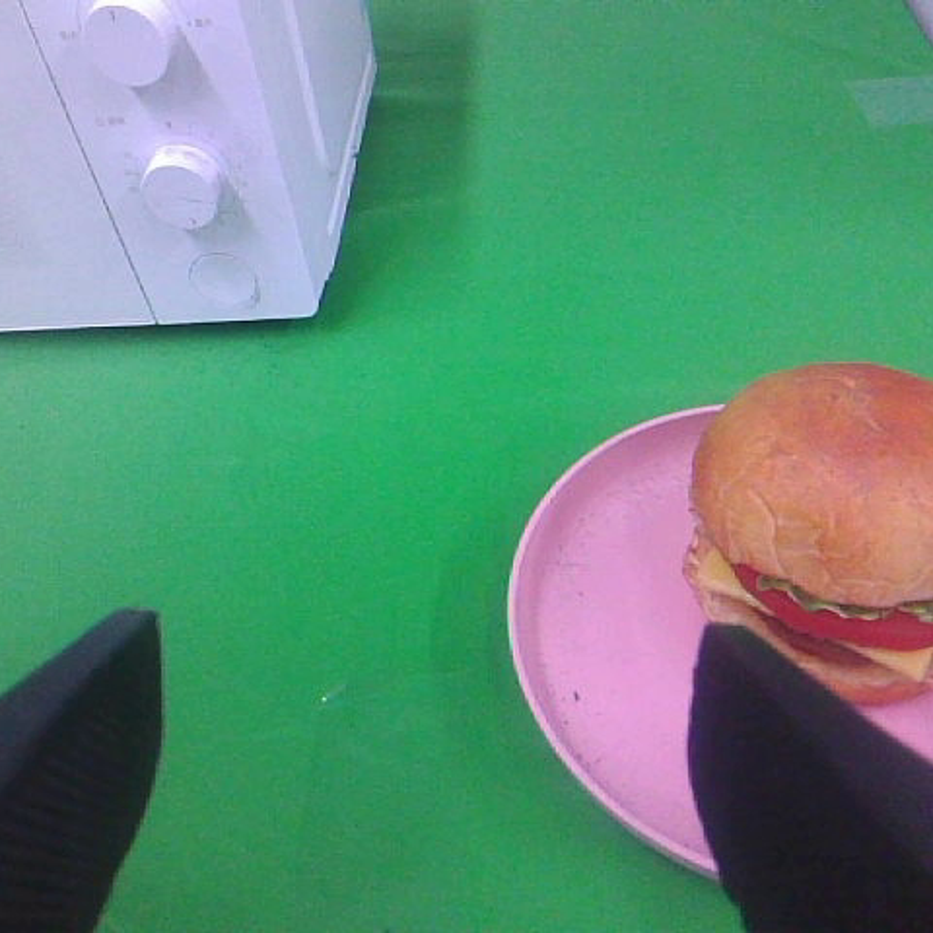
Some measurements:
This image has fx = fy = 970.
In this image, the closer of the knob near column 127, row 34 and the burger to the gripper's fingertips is the burger.
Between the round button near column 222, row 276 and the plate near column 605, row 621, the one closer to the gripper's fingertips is the plate.
